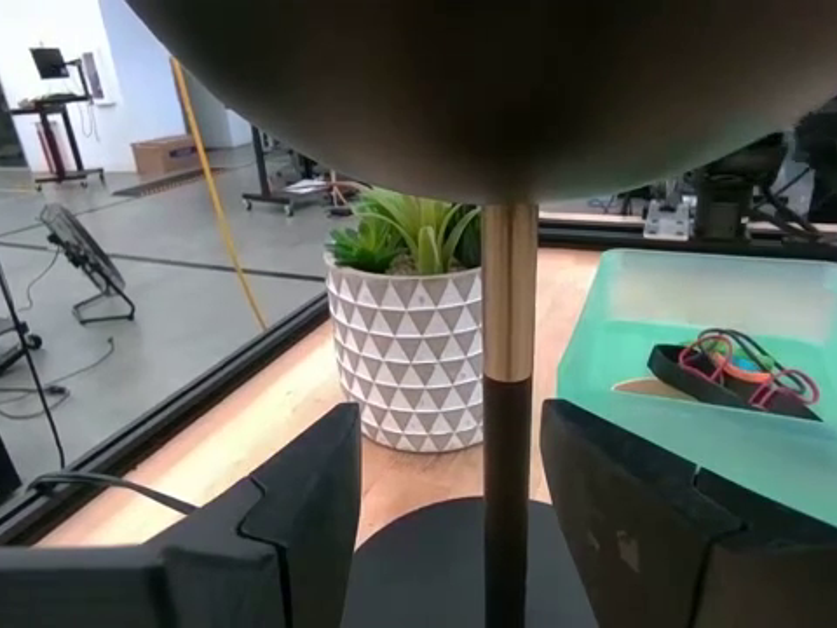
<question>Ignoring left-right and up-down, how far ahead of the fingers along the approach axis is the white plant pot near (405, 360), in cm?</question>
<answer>23.1</answer>
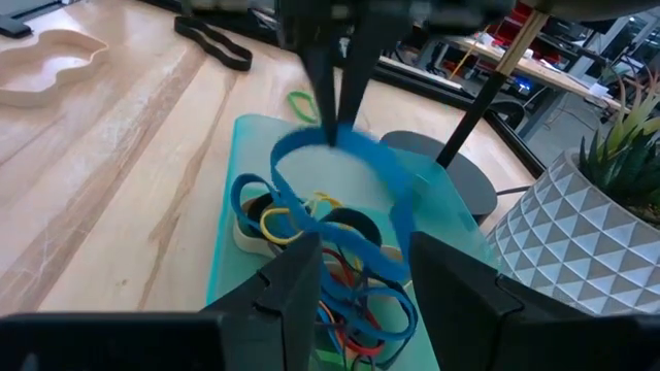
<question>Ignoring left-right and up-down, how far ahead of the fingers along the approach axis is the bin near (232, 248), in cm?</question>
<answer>11.4</answer>
